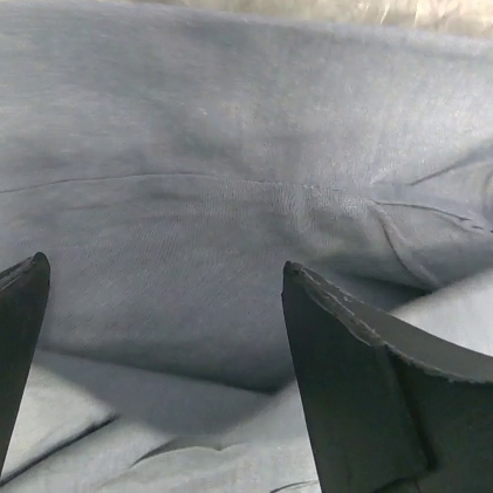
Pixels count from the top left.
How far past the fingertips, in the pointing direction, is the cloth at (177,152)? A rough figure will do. 4 cm
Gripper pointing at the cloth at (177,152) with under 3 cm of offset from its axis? yes
